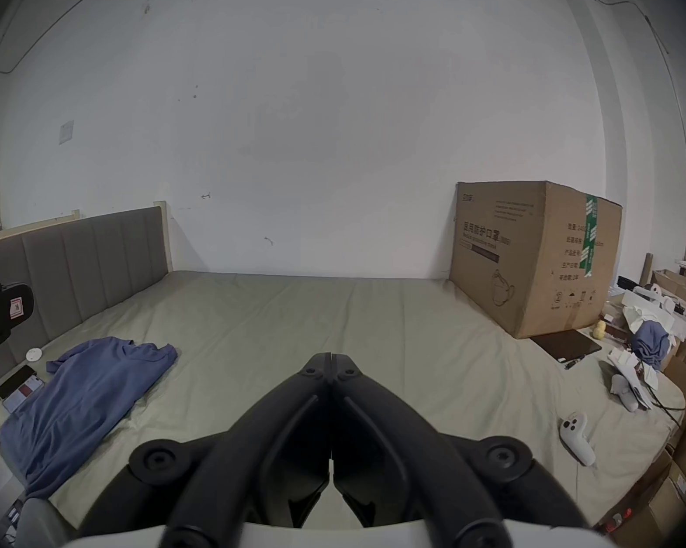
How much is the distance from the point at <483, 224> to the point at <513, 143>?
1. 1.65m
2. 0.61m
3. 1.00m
2. 0.61m
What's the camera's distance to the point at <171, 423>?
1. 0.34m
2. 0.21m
1. 0.34m
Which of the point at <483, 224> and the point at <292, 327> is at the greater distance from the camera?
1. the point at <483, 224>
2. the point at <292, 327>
1. the point at <483, 224>
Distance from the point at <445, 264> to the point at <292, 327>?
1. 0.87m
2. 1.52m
1. 0.87m
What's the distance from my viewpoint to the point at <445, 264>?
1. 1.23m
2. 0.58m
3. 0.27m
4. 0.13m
1. 1.23m
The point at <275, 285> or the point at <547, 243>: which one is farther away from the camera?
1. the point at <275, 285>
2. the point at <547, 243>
1. the point at <275, 285>
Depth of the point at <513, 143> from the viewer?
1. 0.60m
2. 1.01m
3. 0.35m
2. 1.01m
